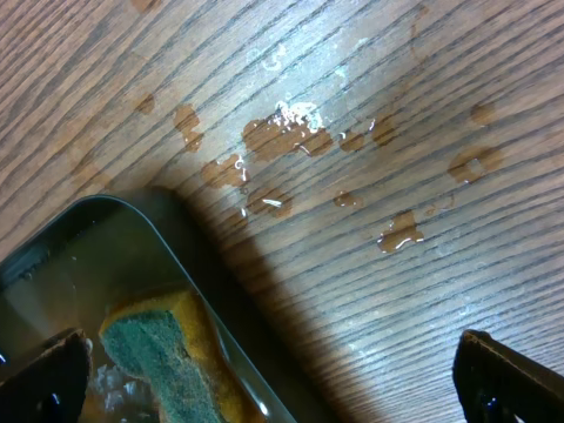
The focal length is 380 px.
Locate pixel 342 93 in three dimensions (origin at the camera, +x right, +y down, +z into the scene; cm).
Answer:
(2.5, -5.0, 16.1)

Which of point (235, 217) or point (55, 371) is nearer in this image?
point (55, 371)

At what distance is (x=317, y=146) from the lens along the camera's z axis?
170 millimetres

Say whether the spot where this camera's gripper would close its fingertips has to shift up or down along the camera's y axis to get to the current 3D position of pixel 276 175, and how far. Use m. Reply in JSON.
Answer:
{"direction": "up", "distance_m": 0.051}

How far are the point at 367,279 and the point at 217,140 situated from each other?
97 mm

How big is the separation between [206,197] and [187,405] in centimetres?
10.6

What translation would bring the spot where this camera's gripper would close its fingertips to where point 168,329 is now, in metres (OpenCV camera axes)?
(-0.050, 0.020, 0.081)

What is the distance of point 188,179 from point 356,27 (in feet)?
0.330

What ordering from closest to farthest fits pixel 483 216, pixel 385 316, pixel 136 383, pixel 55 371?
pixel 55 371 < pixel 483 216 < pixel 385 316 < pixel 136 383

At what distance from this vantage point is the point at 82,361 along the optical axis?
9.1 centimetres

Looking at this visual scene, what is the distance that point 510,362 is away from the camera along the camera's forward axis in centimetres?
7.5

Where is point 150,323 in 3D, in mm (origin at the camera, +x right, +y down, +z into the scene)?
(-61, 52, 175)

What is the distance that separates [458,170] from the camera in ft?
0.535

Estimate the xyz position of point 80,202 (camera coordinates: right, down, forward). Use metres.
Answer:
(-0.081, -0.004, 0.151)

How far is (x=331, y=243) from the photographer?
183mm

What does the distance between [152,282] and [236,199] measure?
0.222 feet

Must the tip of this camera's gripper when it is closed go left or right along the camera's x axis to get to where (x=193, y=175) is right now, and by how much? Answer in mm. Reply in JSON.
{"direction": "left", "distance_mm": 40}

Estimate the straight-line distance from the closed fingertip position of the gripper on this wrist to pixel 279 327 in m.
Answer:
0.111

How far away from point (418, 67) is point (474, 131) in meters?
0.034

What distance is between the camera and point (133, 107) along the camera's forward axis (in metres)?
0.179

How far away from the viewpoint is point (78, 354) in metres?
0.089

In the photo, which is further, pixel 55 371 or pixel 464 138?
pixel 464 138

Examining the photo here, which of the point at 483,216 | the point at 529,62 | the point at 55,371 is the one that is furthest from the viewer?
the point at 483,216

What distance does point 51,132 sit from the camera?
19.0cm

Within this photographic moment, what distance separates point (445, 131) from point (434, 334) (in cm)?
9.8

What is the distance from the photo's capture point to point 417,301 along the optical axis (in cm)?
18.5

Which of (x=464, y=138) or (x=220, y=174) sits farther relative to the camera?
(x=220, y=174)
